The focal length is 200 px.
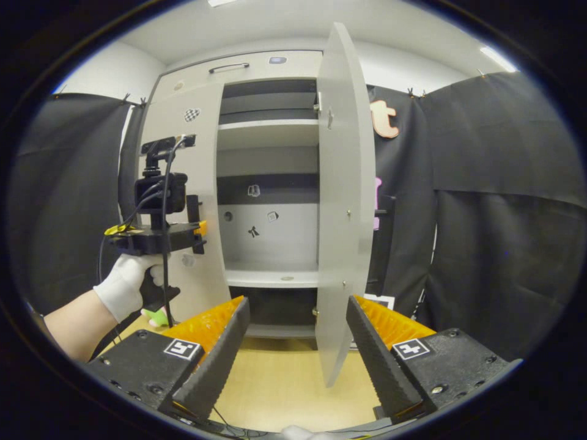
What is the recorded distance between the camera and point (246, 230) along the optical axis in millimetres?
734

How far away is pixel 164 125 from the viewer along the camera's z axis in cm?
37.3

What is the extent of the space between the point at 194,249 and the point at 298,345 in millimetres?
573

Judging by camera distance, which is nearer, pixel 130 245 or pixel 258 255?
pixel 130 245

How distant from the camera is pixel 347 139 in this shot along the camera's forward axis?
0.199 meters

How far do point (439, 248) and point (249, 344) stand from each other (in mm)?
1114

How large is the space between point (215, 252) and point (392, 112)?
1.147 metres

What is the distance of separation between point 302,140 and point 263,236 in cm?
42.0

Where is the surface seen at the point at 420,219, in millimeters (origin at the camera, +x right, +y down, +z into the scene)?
(705, -6, 923)

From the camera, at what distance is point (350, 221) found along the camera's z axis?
0.205m

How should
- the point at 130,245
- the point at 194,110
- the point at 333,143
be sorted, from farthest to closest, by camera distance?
the point at 194,110 → the point at 333,143 → the point at 130,245

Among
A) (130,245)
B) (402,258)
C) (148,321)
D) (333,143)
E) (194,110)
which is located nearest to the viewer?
(130,245)

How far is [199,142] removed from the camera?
15.25 inches

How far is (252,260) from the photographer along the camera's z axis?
2.449ft

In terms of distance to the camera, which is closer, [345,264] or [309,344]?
[345,264]

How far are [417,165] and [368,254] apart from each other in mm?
996

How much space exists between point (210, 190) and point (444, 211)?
3.564ft

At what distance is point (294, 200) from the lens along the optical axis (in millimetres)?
706

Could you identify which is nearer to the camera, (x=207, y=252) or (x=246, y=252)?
(x=207, y=252)

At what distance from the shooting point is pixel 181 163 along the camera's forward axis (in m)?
0.395

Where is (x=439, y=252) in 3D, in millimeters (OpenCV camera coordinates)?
(838, 208, 888)

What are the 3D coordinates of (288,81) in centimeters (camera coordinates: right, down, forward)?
(-1.3, -39.4, 37.5)

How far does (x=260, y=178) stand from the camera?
0.690 metres
